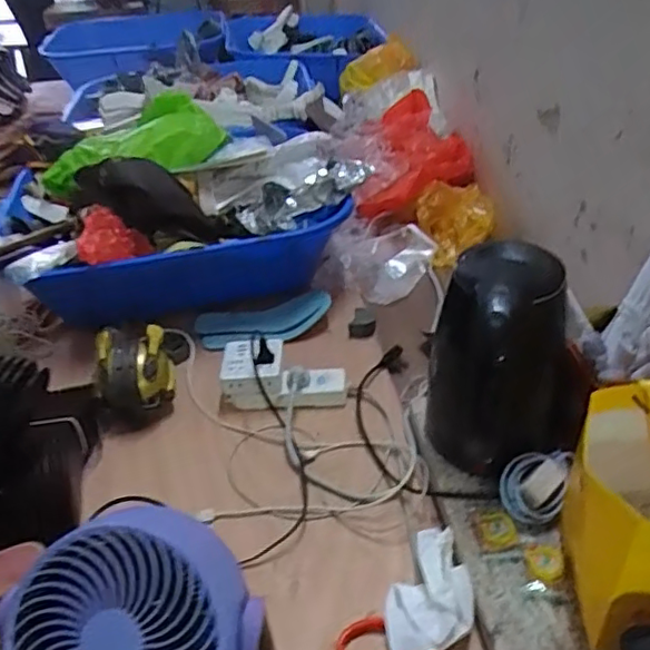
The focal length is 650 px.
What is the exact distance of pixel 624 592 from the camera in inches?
21.15

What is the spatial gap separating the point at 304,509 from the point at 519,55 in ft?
2.80

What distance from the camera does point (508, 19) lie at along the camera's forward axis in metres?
1.14

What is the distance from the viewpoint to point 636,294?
29.62 inches

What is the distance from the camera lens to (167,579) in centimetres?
49.3

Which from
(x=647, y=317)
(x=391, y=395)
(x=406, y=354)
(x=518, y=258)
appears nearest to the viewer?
(x=518, y=258)

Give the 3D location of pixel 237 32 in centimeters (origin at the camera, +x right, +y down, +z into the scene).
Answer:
(-30.5, -101.9, 225.6)

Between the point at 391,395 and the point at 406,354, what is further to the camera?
the point at 406,354

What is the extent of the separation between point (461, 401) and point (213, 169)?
659 millimetres

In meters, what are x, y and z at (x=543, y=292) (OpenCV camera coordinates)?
(0.214, -0.032, 0.634)

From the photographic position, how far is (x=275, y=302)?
115.7cm

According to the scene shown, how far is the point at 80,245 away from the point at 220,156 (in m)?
0.41

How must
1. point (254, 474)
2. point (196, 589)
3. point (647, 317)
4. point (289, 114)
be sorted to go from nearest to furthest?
point (196, 589)
point (647, 317)
point (254, 474)
point (289, 114)

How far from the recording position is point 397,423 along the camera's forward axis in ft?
2.92

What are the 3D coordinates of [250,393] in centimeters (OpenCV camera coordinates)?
(-10.5, 9.7, 91.4)

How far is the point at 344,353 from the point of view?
1.04 metres

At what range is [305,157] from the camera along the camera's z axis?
117.7cm

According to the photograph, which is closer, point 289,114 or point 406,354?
point 406,354

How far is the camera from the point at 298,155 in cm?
117.5

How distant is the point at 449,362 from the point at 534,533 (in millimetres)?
205

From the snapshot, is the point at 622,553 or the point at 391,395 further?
the point at 391,395

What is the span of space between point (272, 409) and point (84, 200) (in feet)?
1.68

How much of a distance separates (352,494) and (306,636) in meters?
0.19
